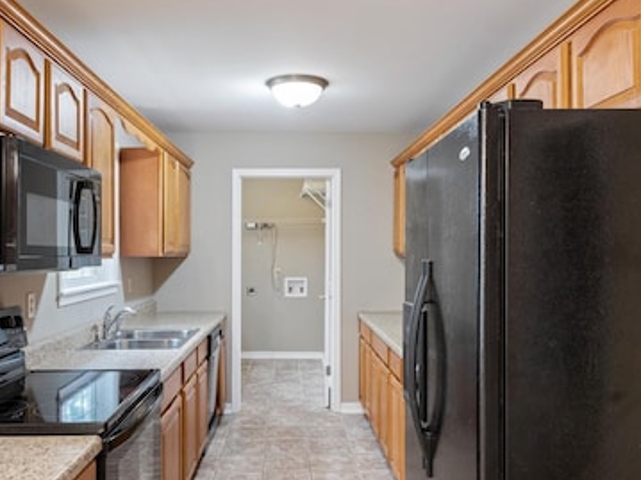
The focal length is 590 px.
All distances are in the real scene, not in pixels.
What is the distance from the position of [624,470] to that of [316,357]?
625cm

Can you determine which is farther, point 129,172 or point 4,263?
point 129,172

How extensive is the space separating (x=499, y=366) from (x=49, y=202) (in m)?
1.43

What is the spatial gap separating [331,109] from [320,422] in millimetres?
2422

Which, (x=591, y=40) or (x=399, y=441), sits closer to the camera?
(x=591, y=40)

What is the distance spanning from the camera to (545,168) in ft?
4.51

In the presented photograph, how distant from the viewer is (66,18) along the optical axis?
8.05ft

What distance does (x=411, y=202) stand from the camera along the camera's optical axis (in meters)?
2.18

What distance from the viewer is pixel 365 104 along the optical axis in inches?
157

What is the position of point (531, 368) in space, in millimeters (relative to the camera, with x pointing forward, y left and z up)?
(1362, -480, -296)

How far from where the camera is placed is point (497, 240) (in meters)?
1.37

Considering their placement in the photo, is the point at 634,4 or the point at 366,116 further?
the point at 366,116

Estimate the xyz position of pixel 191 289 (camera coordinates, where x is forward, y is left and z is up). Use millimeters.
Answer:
(4914, 1083, -423)

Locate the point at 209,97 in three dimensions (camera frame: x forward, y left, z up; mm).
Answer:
(3760, 703, 895)

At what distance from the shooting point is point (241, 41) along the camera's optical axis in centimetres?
276

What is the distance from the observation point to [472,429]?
4.71 ft

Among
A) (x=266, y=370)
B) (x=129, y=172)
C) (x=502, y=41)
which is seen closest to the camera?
(x=502, y=41)

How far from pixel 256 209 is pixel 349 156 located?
9.10 feet

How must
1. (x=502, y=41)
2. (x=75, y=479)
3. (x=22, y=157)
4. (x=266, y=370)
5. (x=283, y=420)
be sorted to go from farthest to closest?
(x=266, y=370)
(x=283, y=420)
(x=502, y=41)
(x=22, y=157)
(x=75, y=479)

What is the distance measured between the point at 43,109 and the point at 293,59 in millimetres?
1394

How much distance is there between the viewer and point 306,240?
7573 millimetres

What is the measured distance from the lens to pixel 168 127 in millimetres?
4724

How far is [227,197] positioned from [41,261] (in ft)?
10.3
